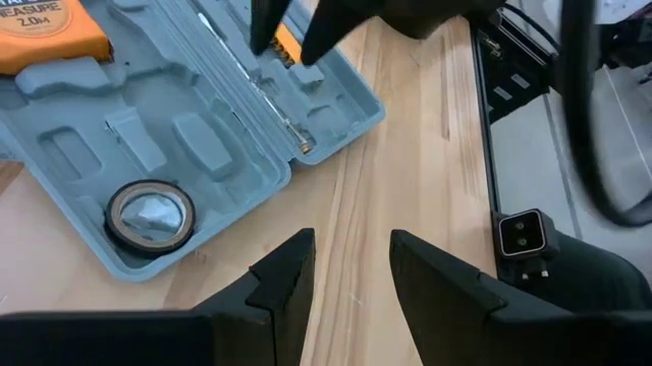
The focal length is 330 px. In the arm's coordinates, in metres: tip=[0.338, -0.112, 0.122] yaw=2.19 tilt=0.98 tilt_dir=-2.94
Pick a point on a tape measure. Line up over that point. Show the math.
Tape measure: pixel (51, 31)
Where the gripper would land: (241, 301)
Gap right in the image ≈ -0.136 m
Gap up in the image ≈ 0.130 m
Image right, in the arm's axes = (cos(yaw), sin(yaw)) = (cos(2.19), sin(2.19)) = (-0.580, 0.814)
Image up, in the arm's axes = (-sin(yaw), cos(yaw)) = (-0.814, -0.580)
Move = gap right × image right + gap up × image up = -0.136 × (-0.580, 0.814) + 0.130 × (-0.814, -0.580) = (-0.027, -0.186) m
Goal = tip + move = (0.338, -0.112) + (-0.027, -0.186) = (0.311, -0.298) m
Distance to move = √((-0.027)² + (-0.186)²) = 0.188 m
Lined up to begin with (within 0.02 m)? 0.188 ≥ 0.02, so no
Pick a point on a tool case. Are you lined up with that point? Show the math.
Tool case: pixel (173, 113)
Where the gripper would land: (241, 301)
Gap right in the image ≈ -0.066 m
Gap up in the image ≈ 0.114 m
Image right, in the arm's axes = (cos(yaw), sin(yaw)) = (cos(2.19), sin(2.19)) = (-0.580, 0.814)
Image up, in the arm's axes = (-sin(yaw), cos(yaw)) = (-0.814, -0.580)
Move = gap right × image right + gap up × image up = -0.066 × (-0.580, 0.814) + 0.114 × (-0.814, -0.580) = (-0.055, -0.120) m
Goal = tip + move = (0.338, -0.112) + (-0.055, -0.120) = (0.283, -0.232) m
Distance to move = √((-0.055)² + (-0.120)²) = 0.132 m
Lined up (within 0.02 m)? 0.132 ≥ 0.02, so no
